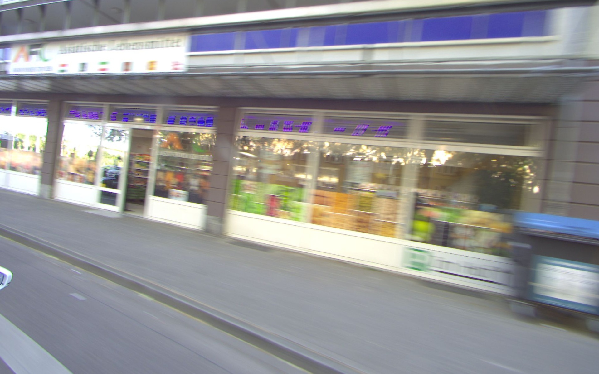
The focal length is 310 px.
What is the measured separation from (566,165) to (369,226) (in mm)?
3243

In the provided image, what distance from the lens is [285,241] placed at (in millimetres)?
6765

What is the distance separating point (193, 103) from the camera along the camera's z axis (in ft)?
24.9

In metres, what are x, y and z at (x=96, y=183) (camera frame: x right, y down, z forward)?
(-5.89, -0.32, 8.86)

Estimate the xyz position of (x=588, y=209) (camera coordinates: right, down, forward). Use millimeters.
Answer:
(4479, 215, 4786)

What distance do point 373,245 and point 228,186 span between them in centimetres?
351

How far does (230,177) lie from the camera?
7197 mm

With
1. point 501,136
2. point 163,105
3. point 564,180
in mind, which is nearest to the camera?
point 564,180

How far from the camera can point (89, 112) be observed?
10155 mm

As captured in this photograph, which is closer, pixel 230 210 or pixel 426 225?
pixel 426 225

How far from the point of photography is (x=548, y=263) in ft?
13.3

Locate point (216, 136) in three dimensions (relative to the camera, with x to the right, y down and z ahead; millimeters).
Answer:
(-2000, -1338, 7308)

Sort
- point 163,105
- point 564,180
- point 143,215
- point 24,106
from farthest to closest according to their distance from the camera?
1. point 24,106
2. point 143,215
3. point 163,105
4. point 564,180

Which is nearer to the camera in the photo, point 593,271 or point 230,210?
point 593,271

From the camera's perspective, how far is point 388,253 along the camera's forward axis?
5.95 meters

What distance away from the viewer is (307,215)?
6.59 meters

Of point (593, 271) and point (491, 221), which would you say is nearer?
point (593, 271)

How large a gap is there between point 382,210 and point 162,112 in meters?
6.21

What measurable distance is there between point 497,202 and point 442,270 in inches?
65.4

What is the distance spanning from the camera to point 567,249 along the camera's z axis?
3944mm

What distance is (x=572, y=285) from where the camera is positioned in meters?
3.96

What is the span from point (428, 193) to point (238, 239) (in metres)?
12.3

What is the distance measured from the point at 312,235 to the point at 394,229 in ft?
5.47
